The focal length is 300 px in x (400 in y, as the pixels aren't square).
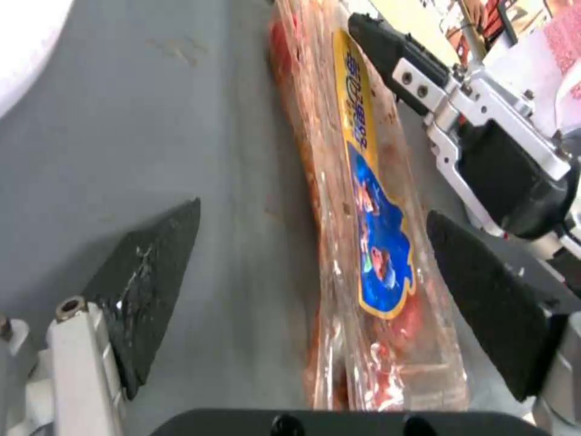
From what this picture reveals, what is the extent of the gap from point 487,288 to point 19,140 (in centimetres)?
14.6

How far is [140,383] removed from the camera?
3.14 inches

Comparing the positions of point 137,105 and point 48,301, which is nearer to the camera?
point 48,301

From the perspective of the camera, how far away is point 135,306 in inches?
3.07

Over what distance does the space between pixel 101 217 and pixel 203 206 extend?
0.118 feet

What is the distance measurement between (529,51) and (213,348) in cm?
40.7

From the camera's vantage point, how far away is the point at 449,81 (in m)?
0.14

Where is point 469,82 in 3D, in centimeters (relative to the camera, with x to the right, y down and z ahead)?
(8.3, -4.8, 13.5)

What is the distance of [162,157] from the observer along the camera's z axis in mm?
115

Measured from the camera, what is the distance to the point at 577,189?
0.399 feet

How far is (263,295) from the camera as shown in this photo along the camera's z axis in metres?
0.12

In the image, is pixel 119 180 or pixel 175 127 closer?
pixel 119 180

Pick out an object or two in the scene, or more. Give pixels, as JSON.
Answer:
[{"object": "clear box", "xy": [362, 242]}]

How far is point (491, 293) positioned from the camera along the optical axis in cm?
8.9

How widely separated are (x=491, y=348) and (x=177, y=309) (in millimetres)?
102

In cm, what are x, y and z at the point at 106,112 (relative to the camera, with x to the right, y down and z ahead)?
(-6.7, -2.9, 10.6)

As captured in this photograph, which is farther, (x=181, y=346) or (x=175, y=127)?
(x=175, y=127)

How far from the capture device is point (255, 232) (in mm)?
132
